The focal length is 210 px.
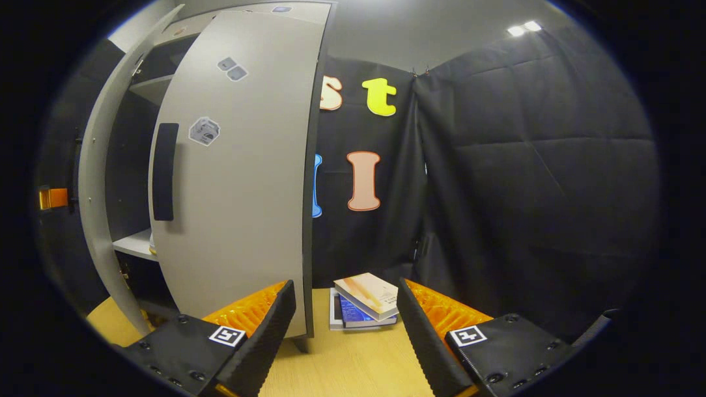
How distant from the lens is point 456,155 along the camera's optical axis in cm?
79.2

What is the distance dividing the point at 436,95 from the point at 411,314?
3.576 feet

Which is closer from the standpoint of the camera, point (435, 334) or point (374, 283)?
point (435, 334)

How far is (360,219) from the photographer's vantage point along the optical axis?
3.311 feet

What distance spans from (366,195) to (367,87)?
0.663m

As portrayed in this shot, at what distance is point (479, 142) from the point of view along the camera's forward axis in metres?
0.668

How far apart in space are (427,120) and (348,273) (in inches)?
38.72

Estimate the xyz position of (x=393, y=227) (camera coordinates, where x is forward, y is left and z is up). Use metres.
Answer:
(1.046, -0.206, -0.169)

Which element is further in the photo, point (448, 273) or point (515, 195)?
point (448, 273)

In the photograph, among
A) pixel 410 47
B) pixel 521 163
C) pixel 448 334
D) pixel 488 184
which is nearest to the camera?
pixel 448 334

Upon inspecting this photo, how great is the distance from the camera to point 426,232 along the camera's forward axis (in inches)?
40.44

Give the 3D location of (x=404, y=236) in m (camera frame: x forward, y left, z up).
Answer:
(1.046, -0.270, -0.225)

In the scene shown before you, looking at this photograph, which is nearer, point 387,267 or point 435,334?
point 435,334

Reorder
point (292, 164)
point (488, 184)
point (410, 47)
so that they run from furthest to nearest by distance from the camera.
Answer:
point (410, 47), point (488, 184), point (292, 164)

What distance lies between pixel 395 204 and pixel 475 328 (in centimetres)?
99.0

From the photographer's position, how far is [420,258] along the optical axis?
3.373 ft

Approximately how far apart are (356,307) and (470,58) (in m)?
1.252

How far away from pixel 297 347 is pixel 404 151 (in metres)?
1.067

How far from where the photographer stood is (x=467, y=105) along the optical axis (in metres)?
0.700

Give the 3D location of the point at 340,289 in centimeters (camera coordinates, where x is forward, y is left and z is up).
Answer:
(71.3, 4.3, -38.9)

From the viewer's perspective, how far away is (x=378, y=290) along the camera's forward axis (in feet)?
2.259

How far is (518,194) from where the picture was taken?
20.20 inches

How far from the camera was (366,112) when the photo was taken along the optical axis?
0.986m
